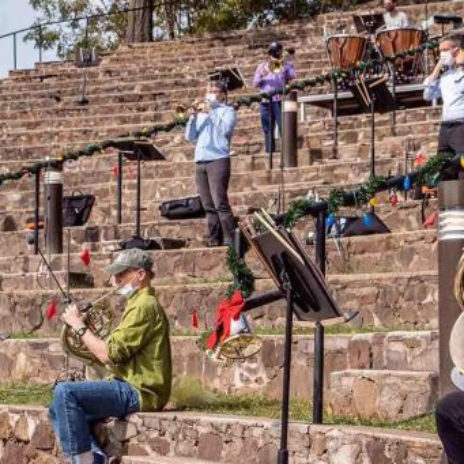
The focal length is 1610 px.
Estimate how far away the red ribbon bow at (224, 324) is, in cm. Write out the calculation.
Edges: (239, 291), (209, 350)
Real size ~ 36.3 cm
Apparent size = sqrt((239 - 209)**2 + (350 - 291)**2) = 66 px
Depth = focal length * real size / apparent size = 1610 * 36.3 / 66 = 885.5 cm
